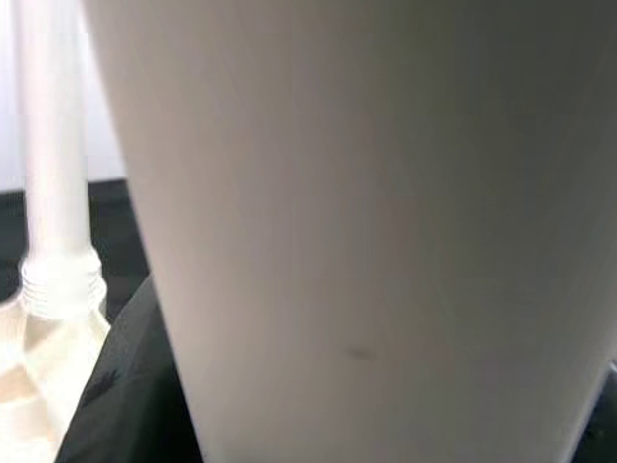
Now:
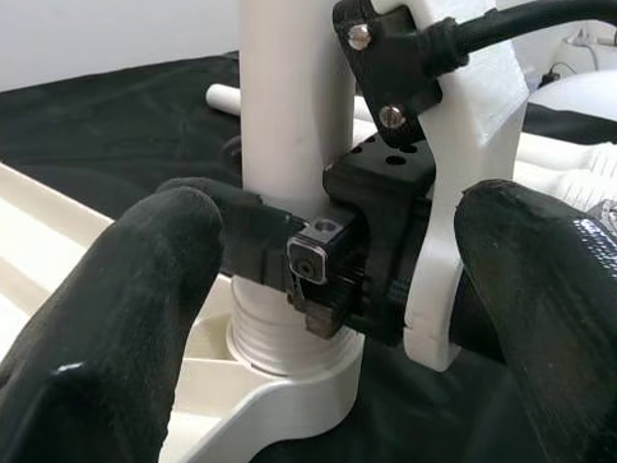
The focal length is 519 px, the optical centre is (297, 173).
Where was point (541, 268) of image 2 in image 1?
on the gripper
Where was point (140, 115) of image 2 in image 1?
hidden
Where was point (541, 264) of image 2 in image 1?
on the gripper
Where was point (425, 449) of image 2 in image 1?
out of view
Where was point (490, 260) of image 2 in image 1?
on the gripper
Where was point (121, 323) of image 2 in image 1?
on the gripper
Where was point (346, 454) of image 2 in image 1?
out of view
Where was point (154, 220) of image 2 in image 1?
on the gripper
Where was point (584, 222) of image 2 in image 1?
on the gripper
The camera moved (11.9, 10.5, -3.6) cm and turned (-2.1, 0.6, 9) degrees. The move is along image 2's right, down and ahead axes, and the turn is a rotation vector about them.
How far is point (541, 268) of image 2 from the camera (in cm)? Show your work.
Same point in image 1: it moves with the camera, so can't triangulate
Depth: about 7.1 cm
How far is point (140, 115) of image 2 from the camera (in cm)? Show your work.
Same point in image 1: hidden, so can't triangulate
Depth: about 48.6 cm
